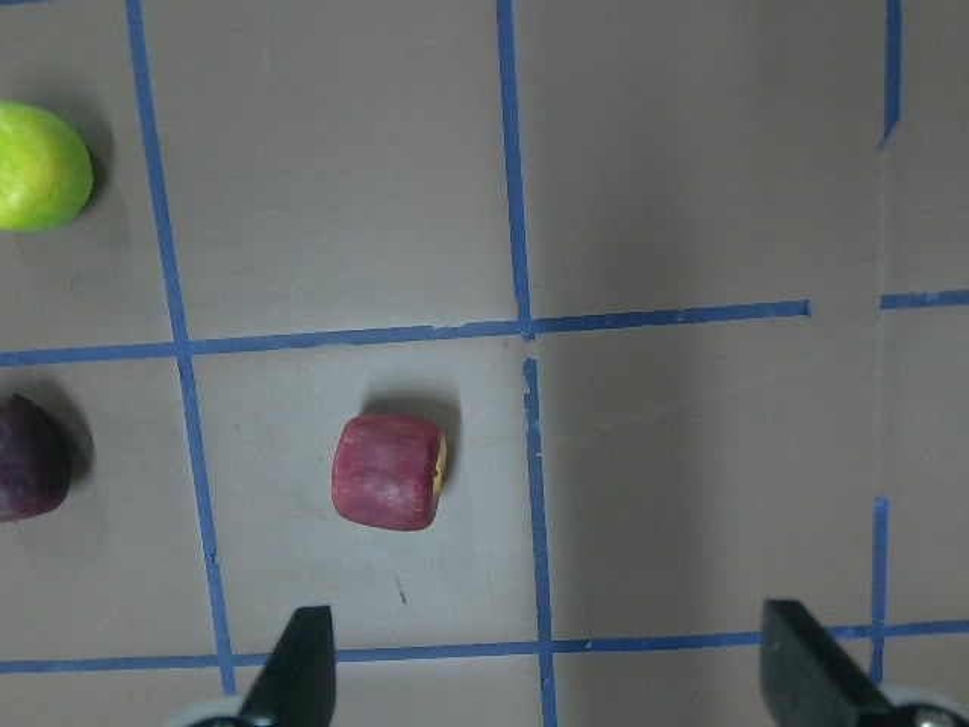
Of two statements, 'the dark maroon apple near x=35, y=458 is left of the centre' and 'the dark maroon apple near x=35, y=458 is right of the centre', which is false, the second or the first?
the second
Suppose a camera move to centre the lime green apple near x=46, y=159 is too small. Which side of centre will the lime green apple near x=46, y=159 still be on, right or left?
left
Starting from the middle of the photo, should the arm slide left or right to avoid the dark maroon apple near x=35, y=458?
right
